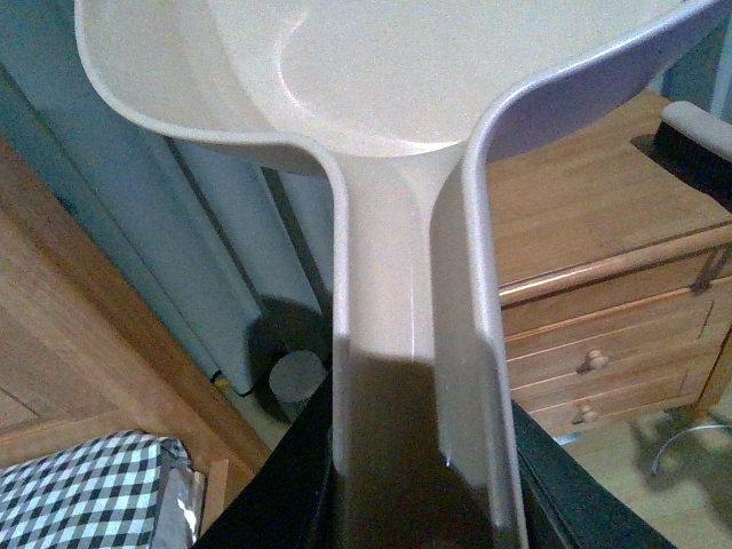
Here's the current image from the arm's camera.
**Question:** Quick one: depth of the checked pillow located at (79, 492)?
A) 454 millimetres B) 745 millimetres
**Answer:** A

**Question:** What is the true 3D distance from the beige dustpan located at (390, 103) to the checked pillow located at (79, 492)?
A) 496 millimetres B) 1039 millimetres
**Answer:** A

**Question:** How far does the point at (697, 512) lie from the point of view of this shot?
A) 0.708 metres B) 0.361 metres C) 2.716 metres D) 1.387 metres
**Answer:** A

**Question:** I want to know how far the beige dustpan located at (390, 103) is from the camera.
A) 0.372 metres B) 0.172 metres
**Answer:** B

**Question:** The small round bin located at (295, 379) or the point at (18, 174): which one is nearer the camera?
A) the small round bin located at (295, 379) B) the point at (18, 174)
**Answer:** B

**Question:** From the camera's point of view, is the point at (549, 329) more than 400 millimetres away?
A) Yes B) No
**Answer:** A

